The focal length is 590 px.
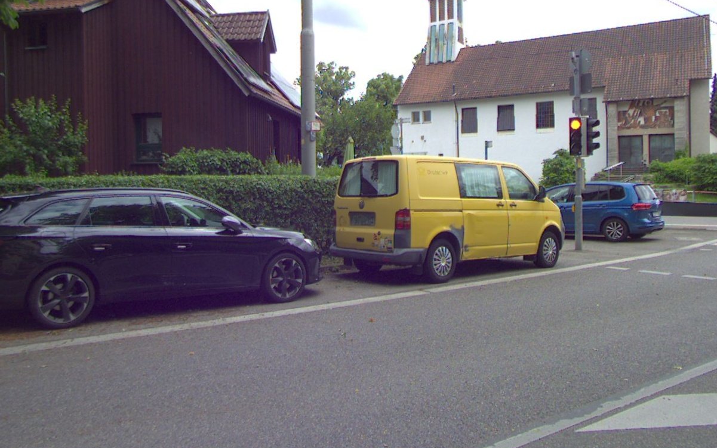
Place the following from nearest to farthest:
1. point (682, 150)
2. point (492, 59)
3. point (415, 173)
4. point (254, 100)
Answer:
point (415, 173) < point (254, 100) < point (682, 150) < point (492, 59)

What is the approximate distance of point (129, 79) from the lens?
15932 mm

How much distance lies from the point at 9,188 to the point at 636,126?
154ft

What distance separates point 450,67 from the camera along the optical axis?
185 ft

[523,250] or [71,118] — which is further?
[71,118]

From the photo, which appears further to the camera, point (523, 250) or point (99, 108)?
point (99, 108)

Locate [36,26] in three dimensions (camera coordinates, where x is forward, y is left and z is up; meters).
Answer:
(15.19, 8.80, 5.17)

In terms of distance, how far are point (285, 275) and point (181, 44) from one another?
1053 centimetres

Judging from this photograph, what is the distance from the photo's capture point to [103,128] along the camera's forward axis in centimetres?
1581

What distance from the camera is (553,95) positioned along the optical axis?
49693mm

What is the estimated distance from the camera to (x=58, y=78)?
14727 millimetres

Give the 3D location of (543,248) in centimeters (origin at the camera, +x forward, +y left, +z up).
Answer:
(1129, -343, -42)

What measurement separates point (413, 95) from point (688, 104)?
2197 centimetres

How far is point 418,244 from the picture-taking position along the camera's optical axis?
9.11 m

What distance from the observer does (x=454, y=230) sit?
9.56m

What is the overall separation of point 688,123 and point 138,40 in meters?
42.7

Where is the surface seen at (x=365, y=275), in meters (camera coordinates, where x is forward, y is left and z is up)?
(9.44, -0.09, -0.78)

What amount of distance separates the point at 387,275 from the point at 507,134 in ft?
147

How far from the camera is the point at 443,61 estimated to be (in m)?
57.6

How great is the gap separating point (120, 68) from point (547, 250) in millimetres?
12149

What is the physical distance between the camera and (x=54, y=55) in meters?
14.7

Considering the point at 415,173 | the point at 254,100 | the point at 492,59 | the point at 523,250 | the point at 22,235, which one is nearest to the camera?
the point at 22,235

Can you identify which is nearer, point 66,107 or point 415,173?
point 415,173
